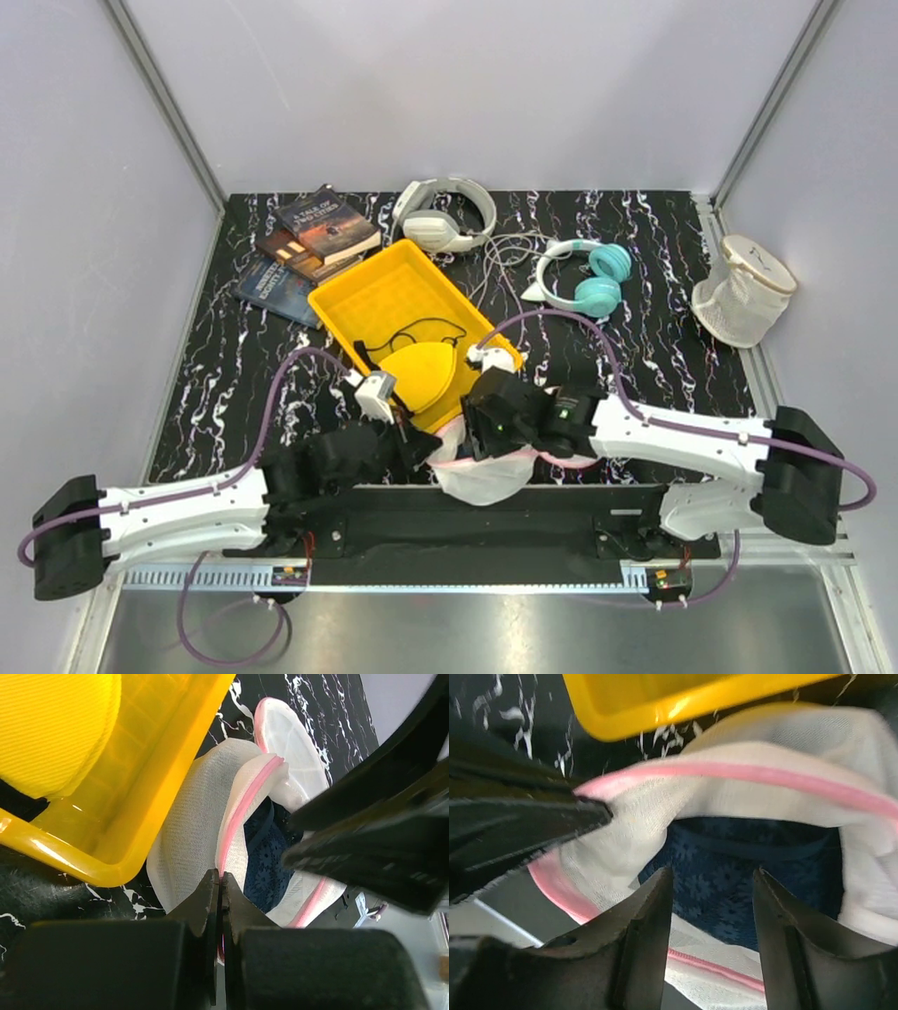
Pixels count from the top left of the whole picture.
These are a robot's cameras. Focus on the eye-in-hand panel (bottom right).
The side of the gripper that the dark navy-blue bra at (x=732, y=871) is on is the right.
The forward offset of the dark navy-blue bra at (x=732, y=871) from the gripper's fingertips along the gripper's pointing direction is 1.3 centimeters.
